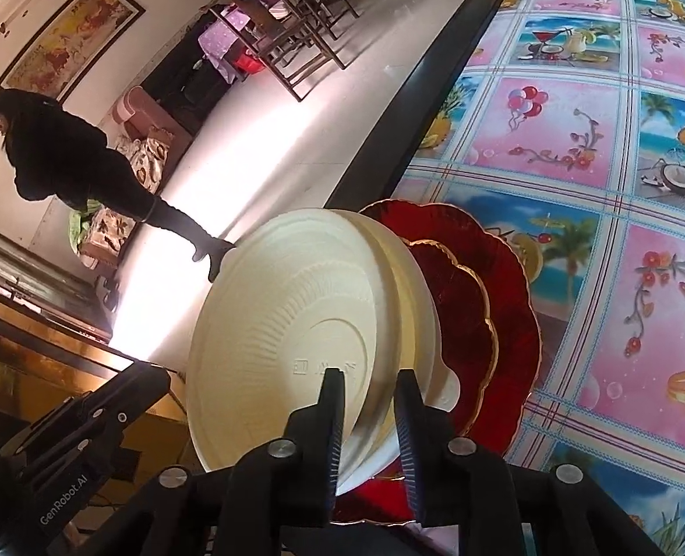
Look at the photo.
depth to the bright patterned tablecloth at (645, 165) (inches): 7
viewer distance to the surface at (409, 365) (inches): 5
camera range gap the surface at (166, 242) over the surface at (416, 174) (inches): 87
greater camera distance (the surface at (502, 311), the surface at (575, 524)): surface at (502, 311)
the surface at (218, 125) z distance from camera (inches): 119
depth to the surface at (110, 121) (inches): 129
